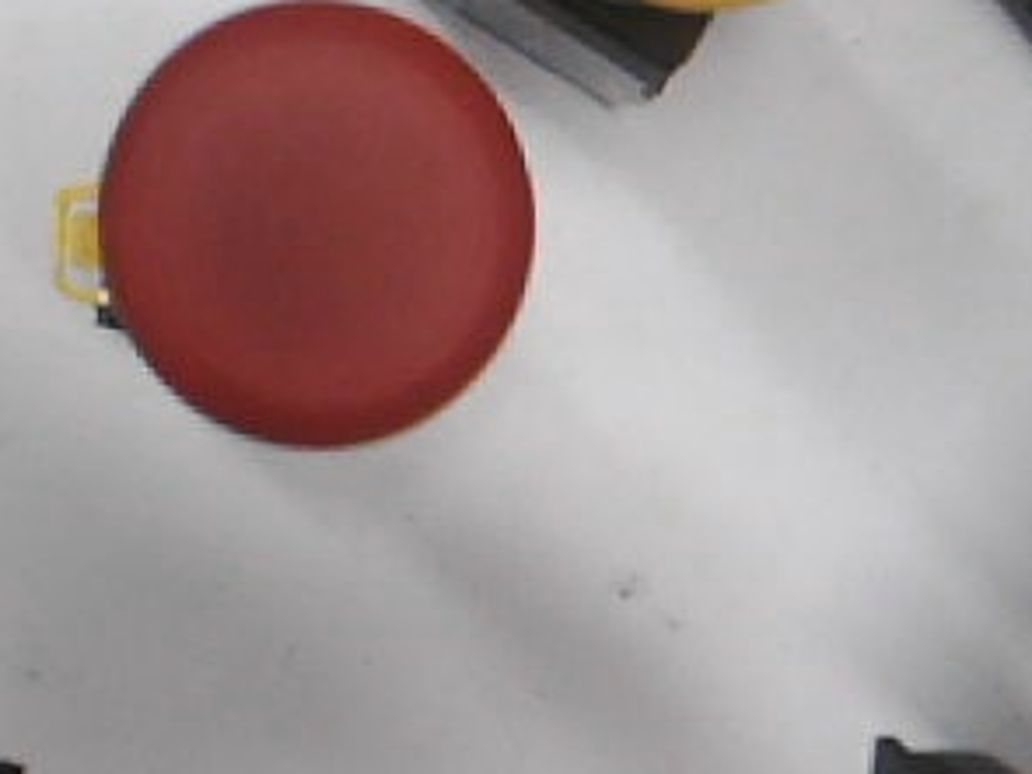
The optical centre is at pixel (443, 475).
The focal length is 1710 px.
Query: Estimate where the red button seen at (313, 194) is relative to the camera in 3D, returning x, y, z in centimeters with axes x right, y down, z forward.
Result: (-1.1, -2.4, 14.9)
